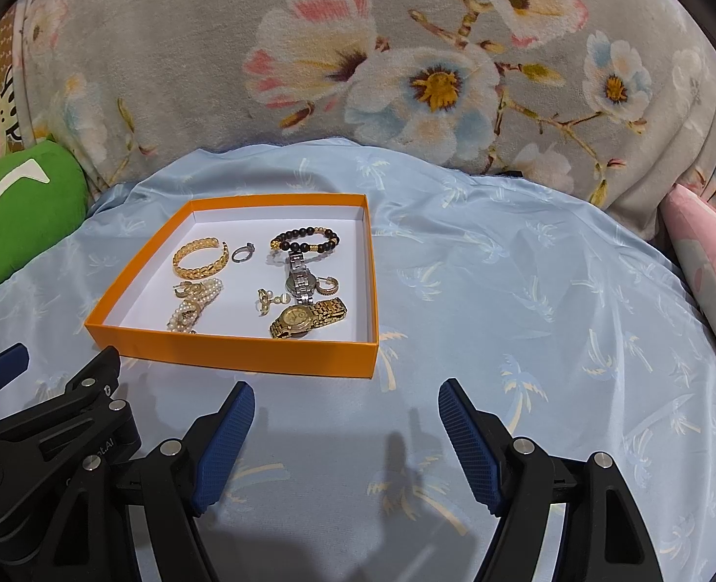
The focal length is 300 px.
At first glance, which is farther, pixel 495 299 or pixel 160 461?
pixel 495 299

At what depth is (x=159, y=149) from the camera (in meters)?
0.375

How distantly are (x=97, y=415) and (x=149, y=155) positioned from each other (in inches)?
19.11

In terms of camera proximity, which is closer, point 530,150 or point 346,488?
point 346,488

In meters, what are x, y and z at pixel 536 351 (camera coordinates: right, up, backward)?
(0.132, -0.043, -0.192)

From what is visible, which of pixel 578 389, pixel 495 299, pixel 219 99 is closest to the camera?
pixel 578 389

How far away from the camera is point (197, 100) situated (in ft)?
1.094

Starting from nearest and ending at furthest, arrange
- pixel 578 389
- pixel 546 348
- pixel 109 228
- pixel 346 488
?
1. pixel 346 488
2. pixel 578 389
3. pixel 546 348
4. pixel 109 228

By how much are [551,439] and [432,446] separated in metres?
0.076

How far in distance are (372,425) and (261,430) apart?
2.31 inches

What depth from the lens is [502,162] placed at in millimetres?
419

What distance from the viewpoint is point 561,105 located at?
316 mm

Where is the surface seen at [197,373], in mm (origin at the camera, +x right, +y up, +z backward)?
(-100, -50, -164)

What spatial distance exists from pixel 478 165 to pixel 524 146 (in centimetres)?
8.8

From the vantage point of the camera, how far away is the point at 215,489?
0.207 ft

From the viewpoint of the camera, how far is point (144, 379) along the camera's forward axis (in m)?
0.153

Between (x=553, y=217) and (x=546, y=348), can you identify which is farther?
(x=553, y=217)

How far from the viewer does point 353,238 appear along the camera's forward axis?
0.977 feet

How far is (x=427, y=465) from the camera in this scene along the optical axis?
0.129m

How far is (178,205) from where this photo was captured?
343mm

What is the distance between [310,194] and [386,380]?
0.217m

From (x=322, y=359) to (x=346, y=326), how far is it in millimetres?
48

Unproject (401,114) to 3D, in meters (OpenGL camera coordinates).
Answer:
(0.061, 0.245, -0.367)
